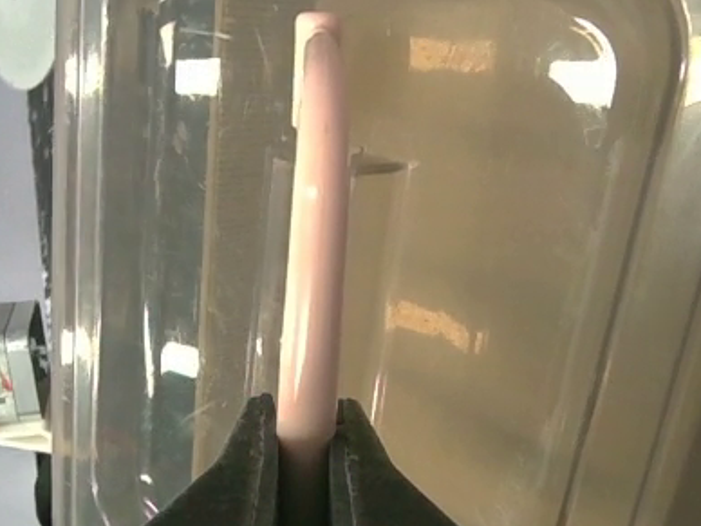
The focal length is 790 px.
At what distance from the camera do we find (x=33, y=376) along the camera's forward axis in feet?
1.02

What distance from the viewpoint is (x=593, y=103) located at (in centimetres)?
24.7

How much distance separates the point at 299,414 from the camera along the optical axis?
0.12 metres

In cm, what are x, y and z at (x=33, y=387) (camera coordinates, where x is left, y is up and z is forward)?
(13.0, -5.1, 31.2)

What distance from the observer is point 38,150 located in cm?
81.1

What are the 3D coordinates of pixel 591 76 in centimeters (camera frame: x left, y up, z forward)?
(-7.3, 5.7, 24.6)

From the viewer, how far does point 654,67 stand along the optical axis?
0.804 ft

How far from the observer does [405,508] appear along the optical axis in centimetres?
8.9

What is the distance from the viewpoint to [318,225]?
121 millimetres

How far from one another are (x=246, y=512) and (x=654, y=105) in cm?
20.5

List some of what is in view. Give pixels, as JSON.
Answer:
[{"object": "handle", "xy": [317, 196]}]

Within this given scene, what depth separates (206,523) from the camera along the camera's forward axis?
0.274ft

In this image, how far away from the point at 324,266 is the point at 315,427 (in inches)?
0.97
